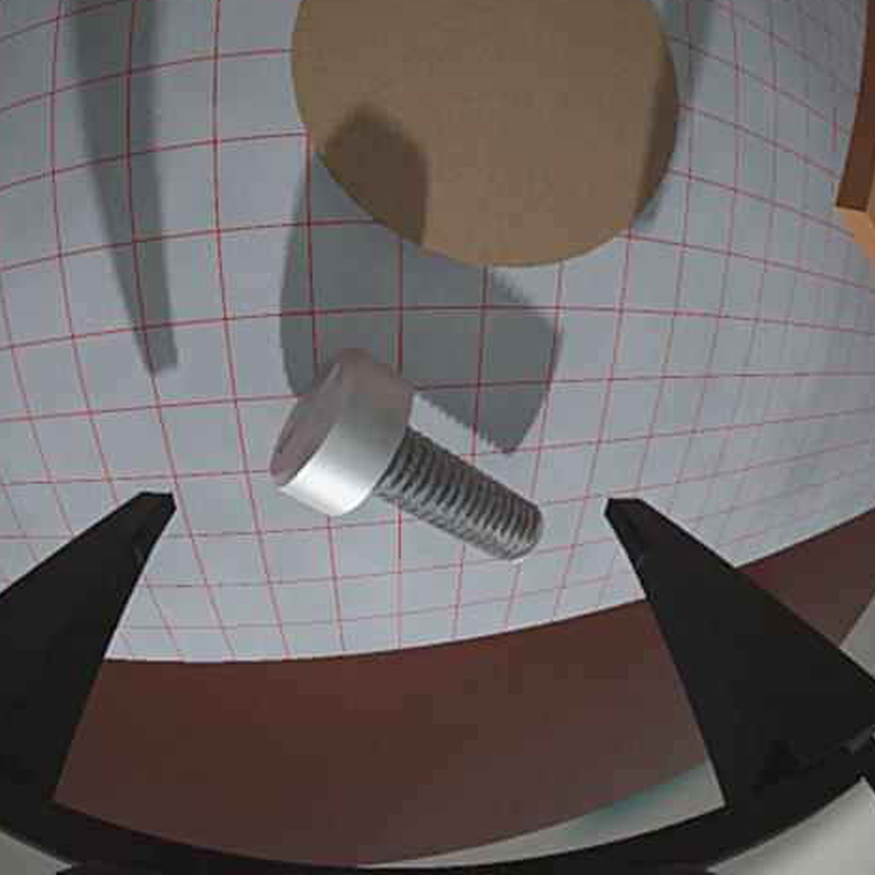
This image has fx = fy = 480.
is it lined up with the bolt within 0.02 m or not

yes

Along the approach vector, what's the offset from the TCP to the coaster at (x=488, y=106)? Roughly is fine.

Around 0.02 m forward.

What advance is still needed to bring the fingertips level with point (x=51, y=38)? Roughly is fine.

It's 0.01 m.

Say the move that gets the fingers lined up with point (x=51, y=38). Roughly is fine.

You'd go 0.07 m left and 0.10 m up.

